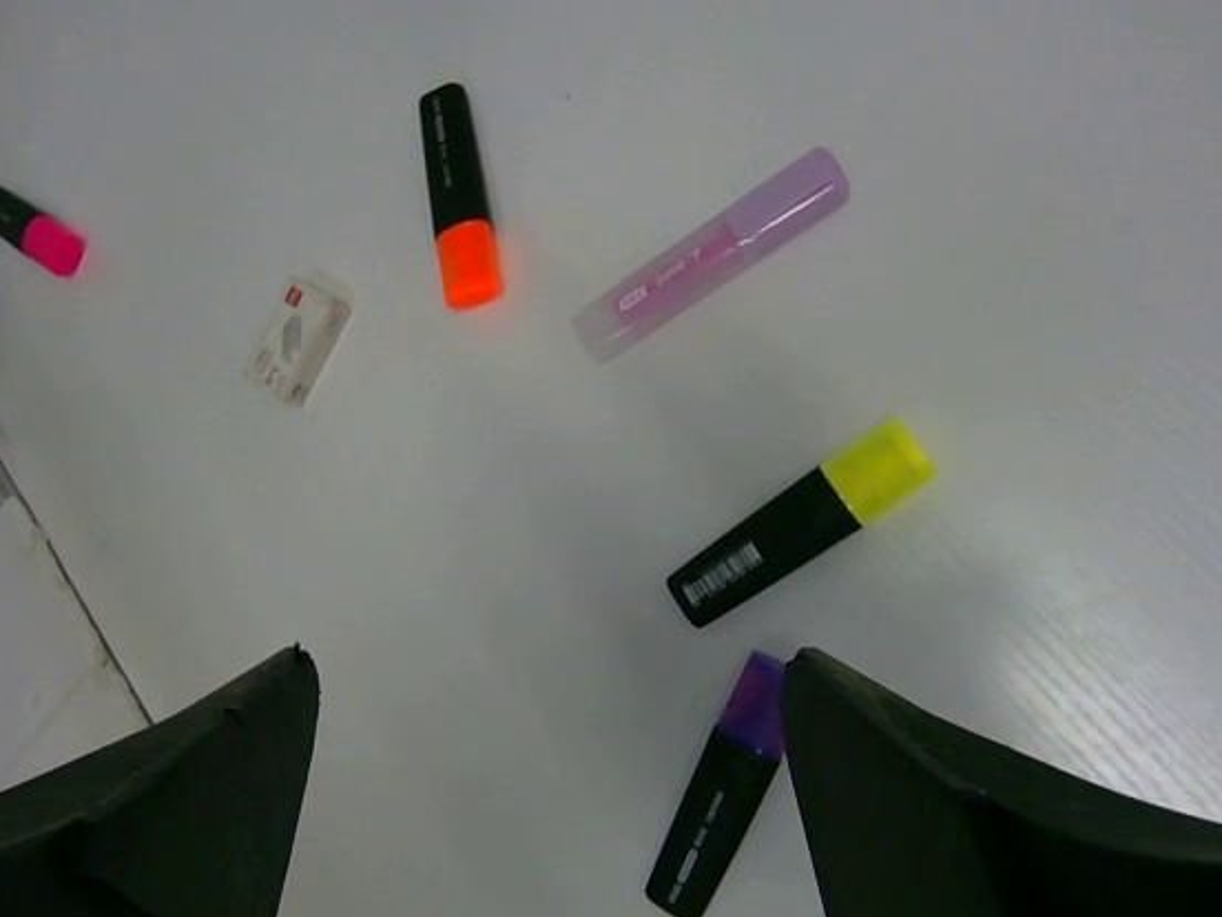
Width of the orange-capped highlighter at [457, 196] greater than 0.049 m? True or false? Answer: False
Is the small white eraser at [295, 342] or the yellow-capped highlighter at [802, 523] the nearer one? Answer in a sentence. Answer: The yellow-capped highlighter is in front.
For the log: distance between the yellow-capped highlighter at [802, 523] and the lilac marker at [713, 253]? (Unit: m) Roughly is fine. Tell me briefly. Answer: Straight line: 0.11 m.
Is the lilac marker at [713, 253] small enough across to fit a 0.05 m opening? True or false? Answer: True
